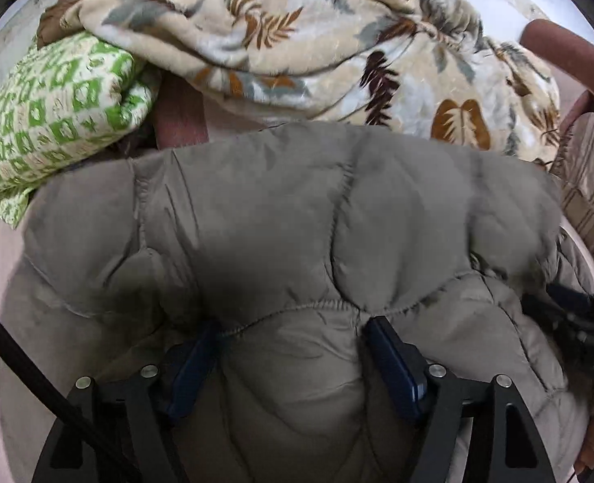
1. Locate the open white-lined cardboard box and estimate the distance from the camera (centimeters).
Not found.
2. How far is the spot at (x=434, y=310) located from the spot at (x=372, y=124) (centimeters)? Round it.
28
3. Locate the puffy grey-brown quilted jacket and estimate the distance from the camera (centimeters).
(x=294, y=209), 12 centimetres
4. Please report the distance between the lens and the spot at (x=325, y=277). (Unit: centimeters) Round it.
12
